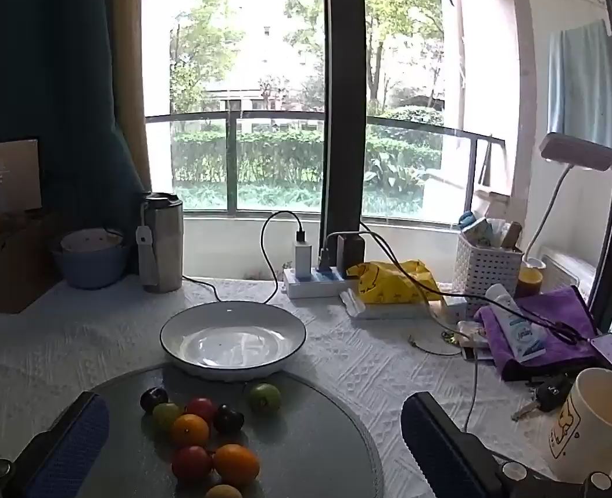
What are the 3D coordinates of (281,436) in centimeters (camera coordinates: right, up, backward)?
(-1.9, -17.1, -29.7)

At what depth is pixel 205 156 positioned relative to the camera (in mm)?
2019

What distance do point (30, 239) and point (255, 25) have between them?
60.14 inches

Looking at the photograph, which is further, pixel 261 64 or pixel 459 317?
pixel 261 64

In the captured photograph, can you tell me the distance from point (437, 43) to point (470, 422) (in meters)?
2.30

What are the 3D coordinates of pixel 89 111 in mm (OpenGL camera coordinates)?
(-347, 242, -487)

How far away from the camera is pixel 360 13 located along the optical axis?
56.3 cm

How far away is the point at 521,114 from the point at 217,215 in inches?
78.24

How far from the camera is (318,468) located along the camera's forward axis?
26.2 cm

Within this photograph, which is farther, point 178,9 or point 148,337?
point 178,9

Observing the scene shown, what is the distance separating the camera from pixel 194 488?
22.8 centimetres

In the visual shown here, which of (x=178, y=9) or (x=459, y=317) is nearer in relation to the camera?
(x=459, y=317)

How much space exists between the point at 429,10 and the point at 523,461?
242.8 cm

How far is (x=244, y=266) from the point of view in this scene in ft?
6.82

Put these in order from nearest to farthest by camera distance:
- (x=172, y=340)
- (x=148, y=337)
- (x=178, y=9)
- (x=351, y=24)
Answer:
(x=172, y=340), (x=148, y=337), (x=351, y=24), (x=178, y=9)

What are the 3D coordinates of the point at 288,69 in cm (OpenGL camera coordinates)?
(-5.8, 88.5, -160.8)

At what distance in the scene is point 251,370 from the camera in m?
0.34

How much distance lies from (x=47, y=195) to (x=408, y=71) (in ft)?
6.83

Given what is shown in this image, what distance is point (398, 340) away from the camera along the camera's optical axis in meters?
0.47

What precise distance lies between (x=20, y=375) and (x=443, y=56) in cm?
249.0

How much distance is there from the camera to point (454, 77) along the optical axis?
1.99 m

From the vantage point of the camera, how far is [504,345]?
0.41 meters

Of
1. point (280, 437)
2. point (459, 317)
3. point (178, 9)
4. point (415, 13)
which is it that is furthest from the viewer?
point (415, 13)
